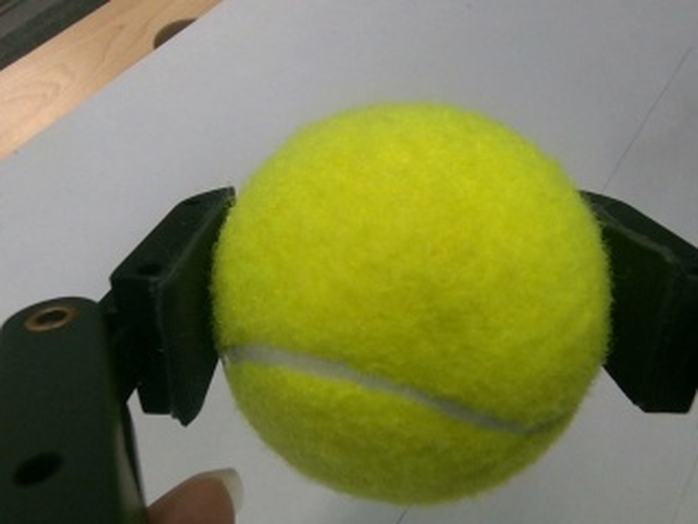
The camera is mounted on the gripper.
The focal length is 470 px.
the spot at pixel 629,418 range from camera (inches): 8.3
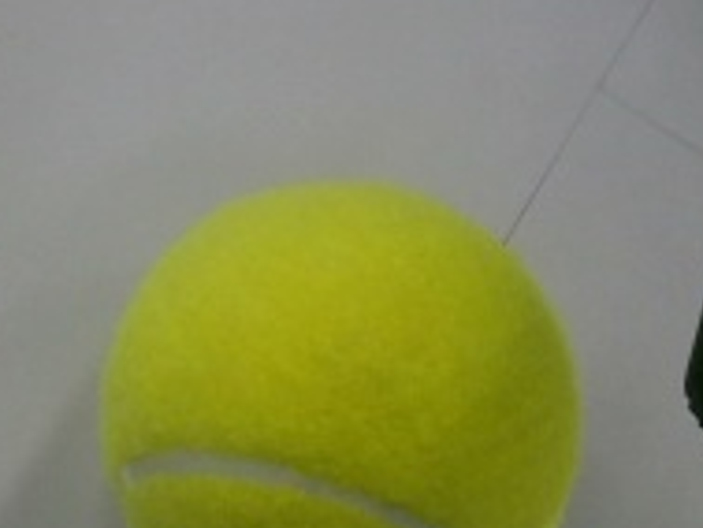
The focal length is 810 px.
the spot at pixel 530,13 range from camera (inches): 7.9
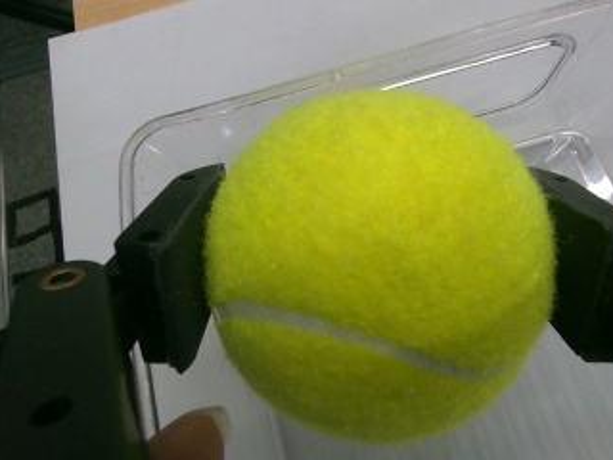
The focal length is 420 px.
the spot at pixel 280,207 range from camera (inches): 2.8
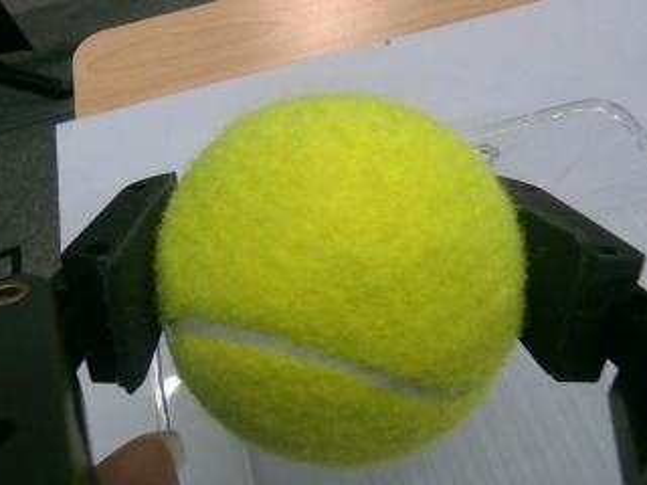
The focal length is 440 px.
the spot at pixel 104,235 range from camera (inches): 3.1
